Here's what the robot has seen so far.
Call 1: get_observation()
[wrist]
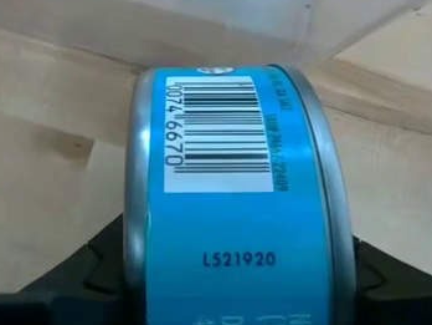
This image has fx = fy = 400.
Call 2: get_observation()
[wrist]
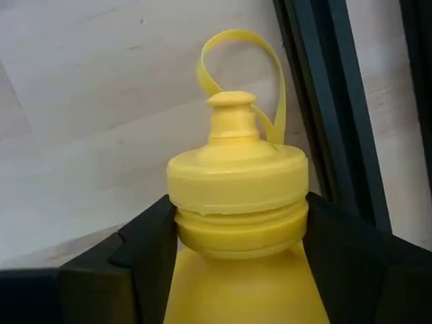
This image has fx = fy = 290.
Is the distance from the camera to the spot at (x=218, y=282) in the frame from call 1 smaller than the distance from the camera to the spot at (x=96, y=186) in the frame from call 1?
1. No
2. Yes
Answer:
2.
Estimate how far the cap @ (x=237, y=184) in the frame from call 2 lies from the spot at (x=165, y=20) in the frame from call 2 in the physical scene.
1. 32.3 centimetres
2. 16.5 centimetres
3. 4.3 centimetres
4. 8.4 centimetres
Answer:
4.
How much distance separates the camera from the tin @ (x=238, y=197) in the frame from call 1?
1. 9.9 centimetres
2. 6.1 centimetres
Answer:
2.
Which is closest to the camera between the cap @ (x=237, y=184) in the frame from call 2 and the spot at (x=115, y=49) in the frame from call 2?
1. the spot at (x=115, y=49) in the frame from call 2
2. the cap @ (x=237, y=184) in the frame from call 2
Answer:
2.
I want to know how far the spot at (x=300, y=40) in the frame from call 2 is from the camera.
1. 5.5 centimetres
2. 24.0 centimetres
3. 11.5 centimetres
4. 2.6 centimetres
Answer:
3.
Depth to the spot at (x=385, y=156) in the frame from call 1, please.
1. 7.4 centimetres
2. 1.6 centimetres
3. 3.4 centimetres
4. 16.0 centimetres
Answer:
4.
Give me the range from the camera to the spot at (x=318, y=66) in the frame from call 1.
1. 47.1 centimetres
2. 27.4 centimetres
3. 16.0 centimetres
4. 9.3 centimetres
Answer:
3.
